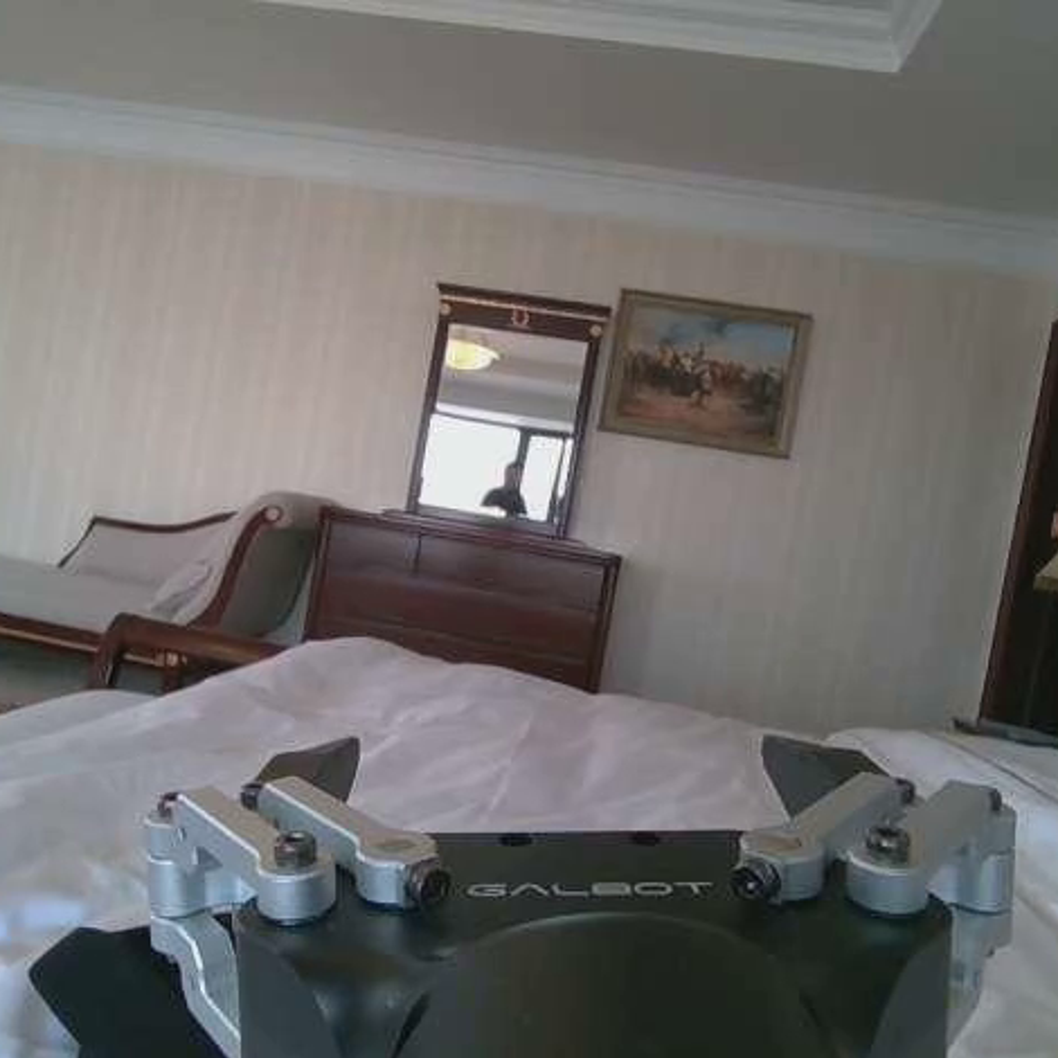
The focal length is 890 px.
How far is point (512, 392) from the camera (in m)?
3.72
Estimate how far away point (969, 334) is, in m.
3.56
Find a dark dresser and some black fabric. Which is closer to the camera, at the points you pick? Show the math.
Dark dresser: at (482, 595), depth ≈ 331.0 cm
Black fabric: at (109, 984), depth ≈ 43.6 cm
Compare the depths: 43.6 < 331.0
Answer: black fabric
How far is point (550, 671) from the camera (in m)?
3.28
